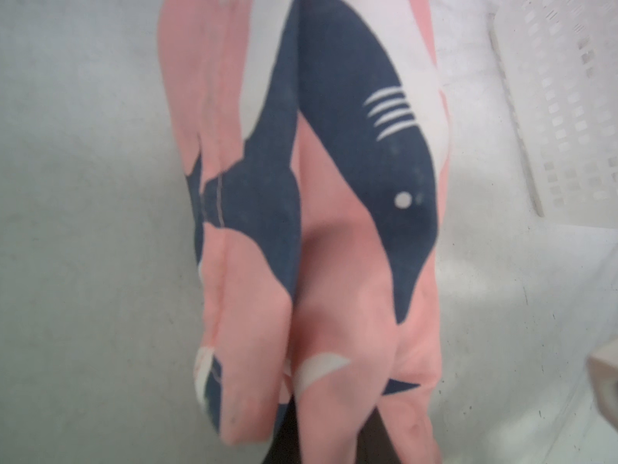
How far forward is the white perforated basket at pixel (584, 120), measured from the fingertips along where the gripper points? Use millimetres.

161 millimetres

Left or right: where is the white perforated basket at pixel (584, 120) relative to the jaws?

right

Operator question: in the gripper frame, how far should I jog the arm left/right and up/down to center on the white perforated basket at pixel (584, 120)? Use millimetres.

right: 215 millimetres; up: 69 millimetres

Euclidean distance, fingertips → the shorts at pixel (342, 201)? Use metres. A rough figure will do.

0.06 metres

